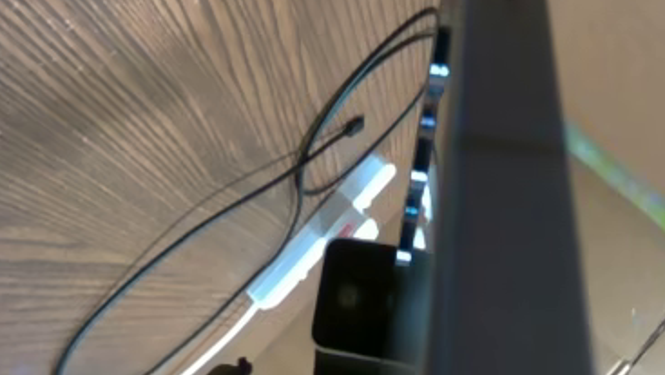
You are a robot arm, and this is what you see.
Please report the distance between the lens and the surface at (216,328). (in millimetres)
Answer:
643 mm.
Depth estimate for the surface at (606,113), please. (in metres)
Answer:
0.872 m.
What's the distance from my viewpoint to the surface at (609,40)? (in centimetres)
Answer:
73.6 cm.
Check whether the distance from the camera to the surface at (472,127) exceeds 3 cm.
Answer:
Yep.
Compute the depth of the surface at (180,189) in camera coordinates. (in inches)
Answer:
14.1 in.
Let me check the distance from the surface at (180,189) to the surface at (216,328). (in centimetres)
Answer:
32.5 cm.
